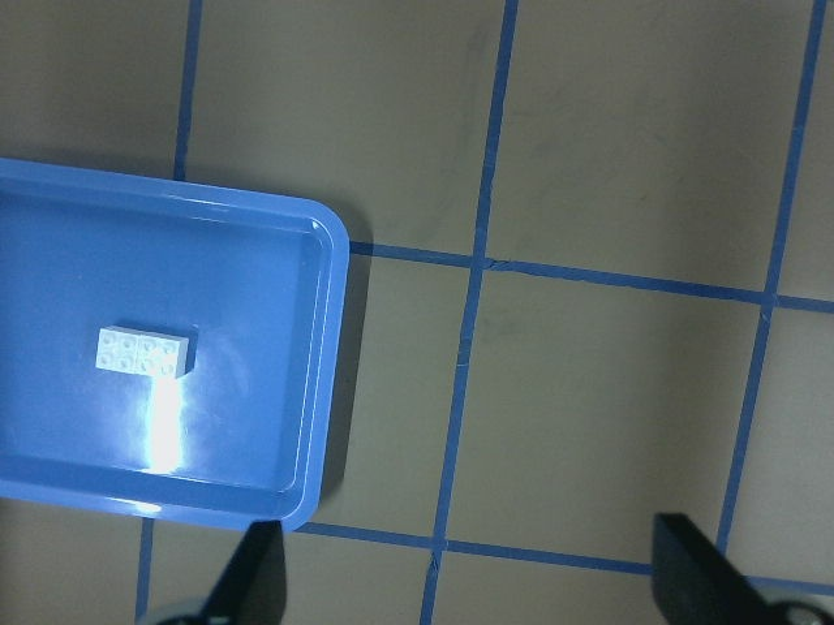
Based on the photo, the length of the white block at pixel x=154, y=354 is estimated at 6.7 cm.
